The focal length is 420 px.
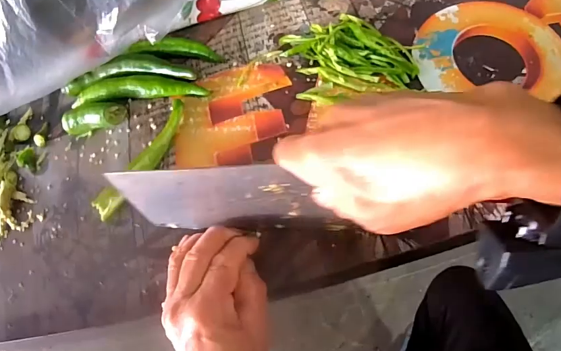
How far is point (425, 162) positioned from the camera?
6.15 inches

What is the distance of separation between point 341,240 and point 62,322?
25.8cm

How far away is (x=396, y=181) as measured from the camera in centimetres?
16.7

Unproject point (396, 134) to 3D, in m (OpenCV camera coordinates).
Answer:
(0.048, -0.017, 0.167)

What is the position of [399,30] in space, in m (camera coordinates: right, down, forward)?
(0.107, -0.133, 0.353)

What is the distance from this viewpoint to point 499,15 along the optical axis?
338 mm

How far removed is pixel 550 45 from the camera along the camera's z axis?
312mm

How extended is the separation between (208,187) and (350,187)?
104mm

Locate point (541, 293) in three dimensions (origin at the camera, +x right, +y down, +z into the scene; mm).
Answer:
(631, 274, 829)

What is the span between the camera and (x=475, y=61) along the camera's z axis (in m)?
0.324

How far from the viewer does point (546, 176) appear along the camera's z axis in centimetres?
13.3

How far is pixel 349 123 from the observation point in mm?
189

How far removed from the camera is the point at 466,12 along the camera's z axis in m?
0.346

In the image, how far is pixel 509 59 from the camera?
315 mm
